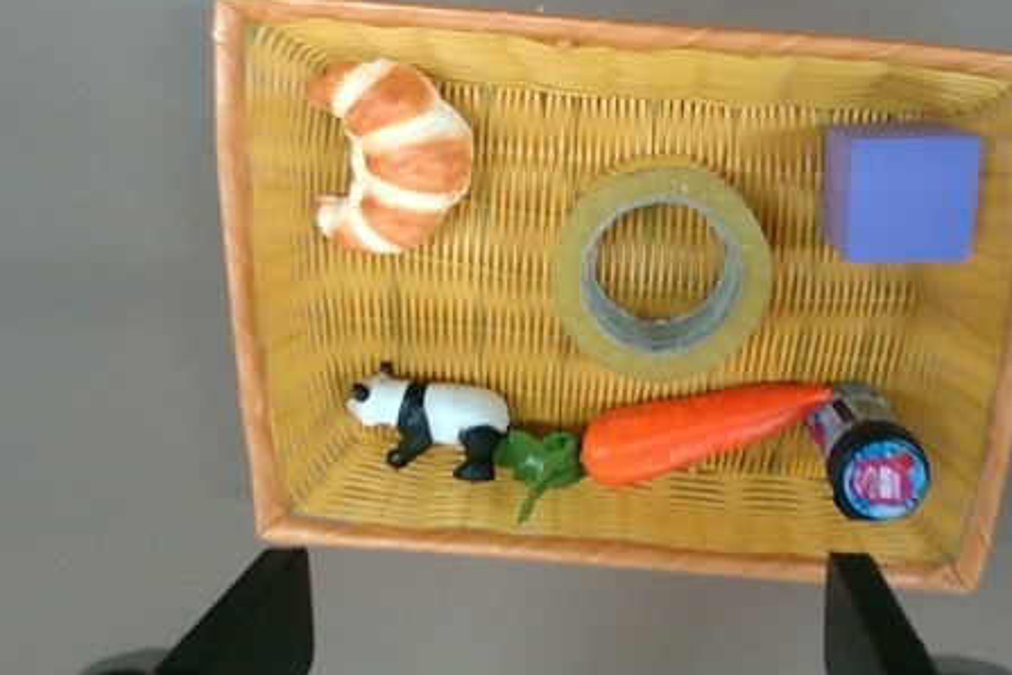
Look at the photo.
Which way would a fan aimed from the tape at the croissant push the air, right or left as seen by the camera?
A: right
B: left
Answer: B
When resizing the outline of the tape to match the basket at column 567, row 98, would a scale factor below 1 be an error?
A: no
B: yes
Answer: B
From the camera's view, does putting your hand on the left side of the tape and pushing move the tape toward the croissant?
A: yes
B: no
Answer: B
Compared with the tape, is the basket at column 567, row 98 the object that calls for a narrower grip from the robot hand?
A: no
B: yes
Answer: A
